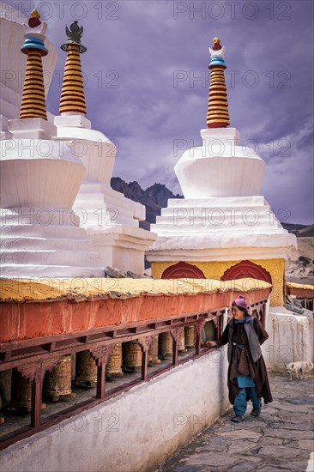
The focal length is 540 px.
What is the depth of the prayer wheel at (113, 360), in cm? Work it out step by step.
Opposite edges: (116, 344), (117, 376)
True size ≈ 31.8 cm
Apparent size = √((117 - 116)² + (376 - 344)²) = 32 px
Depth = focal length · true size / apparent size = 540 · 31.8 / 32 = 536.6 cm
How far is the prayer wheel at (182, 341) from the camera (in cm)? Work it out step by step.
Opposite edges: (181, 328), (181, 351)
True size ≈ 32.7 cm
Apparent size = 351 - 328 = 23 px
Depth = focal length · true size / apparent size = 540 · 32.7 / 23 = 767.7 cm
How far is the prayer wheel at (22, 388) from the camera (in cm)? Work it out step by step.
Opposite edges: (20, 372), (19, 410)
True size ≈ 29.4 cm
Apparent size = √((20 - 19)² + (410 - 372)²) = 38 px
Depth = focal length · true size / apparent size = 540 · 29.4 / 38 = 417.8 cm
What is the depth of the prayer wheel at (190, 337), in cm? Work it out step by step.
Opposite edges: (189, 326), (190, 347)
True size ≈ 32.1 cm
Apparent size = √((190 - 189)² + (347 - 326)²) = 21 px
Depth = focal length · true size / apparent size = 540 · 32.1 / 21 = 825.4 cm
